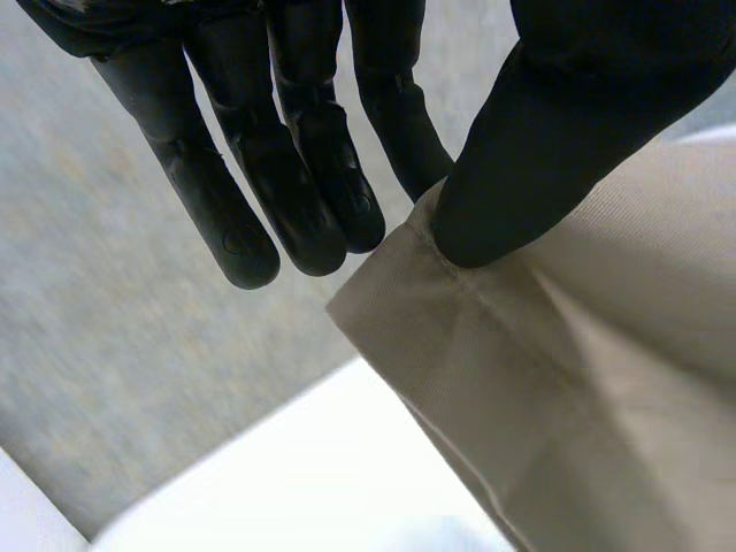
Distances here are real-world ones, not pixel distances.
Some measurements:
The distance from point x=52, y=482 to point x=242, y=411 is 10.3 inches.
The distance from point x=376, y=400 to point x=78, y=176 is 18.9 inches.
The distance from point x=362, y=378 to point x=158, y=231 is 13.7 inches.
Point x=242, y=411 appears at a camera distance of 26.5 inches.
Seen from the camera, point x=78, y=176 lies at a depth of 22.6 inches.
